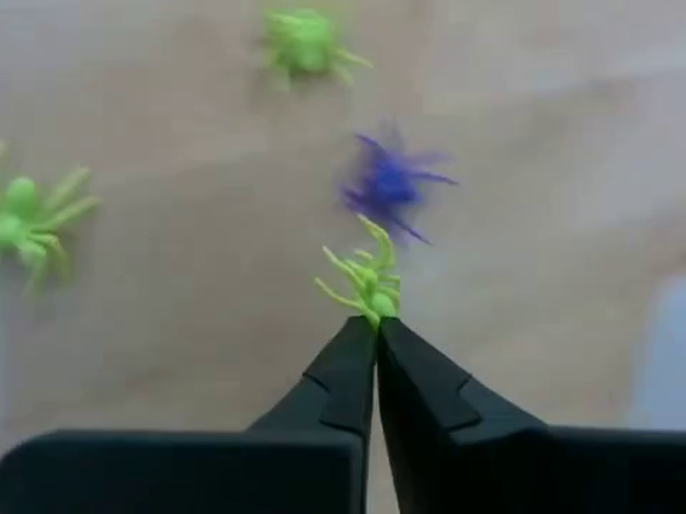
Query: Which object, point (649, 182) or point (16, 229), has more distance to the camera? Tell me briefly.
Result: Probably point (649, 182).
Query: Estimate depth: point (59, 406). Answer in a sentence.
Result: That's 10.6 centimeters.
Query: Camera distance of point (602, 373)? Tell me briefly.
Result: Somewhere near 15.5 centimeters.
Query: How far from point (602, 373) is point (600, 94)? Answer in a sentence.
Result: My estimate is 9.3 centimeters.
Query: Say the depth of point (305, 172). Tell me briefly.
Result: Roughly 12.4 centimeters.
